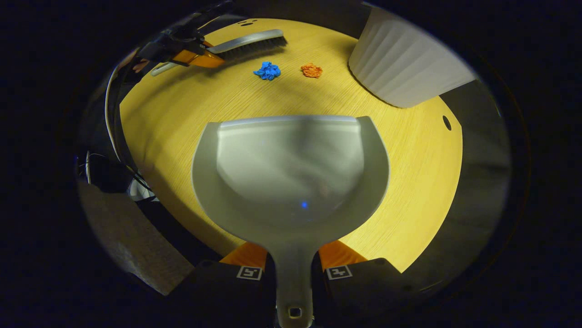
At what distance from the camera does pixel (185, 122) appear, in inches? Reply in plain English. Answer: Pixel (185, 122) appears at a camera distance of 8.0 inches.
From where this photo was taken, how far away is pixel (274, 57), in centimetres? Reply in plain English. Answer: In this image, the depth of pixel (274, 57) is roughly 22.3 centimetres.
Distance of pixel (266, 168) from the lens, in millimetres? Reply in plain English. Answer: Pixel (266, 168) sits 169 millimetres from the camera.
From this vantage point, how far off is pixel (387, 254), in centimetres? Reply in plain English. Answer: Pixel (387, 254) is at a depth of 18.6 centimetres.
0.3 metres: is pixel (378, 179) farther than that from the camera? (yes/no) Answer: No.
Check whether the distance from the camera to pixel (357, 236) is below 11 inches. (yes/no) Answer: Yes.
